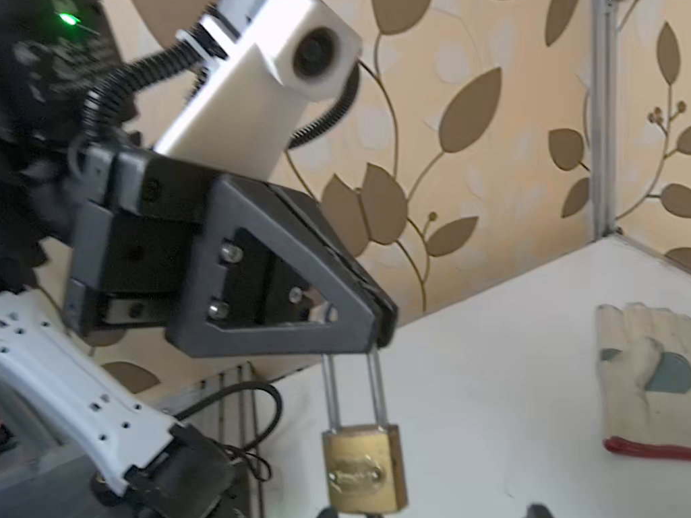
The camera's distance to point column 239, row 214 comes out to 0.176 metres.
The nearer to the camera, of point column 131, row 401 and point column 505, row 287, is point column 131, row 401.
distance from point column 71, row 116 to point column 239, row 214 is roughly 0.100 metres
The camera is separated from point column 608, row 411 by 0.481 metres.
Comparing point column 234, row 79 with point column 71, row 116, the nearer to the camera is point column 234, row 79.
Along the camera's viewing axis, point column 358, row 26 is 0.663 metres out.
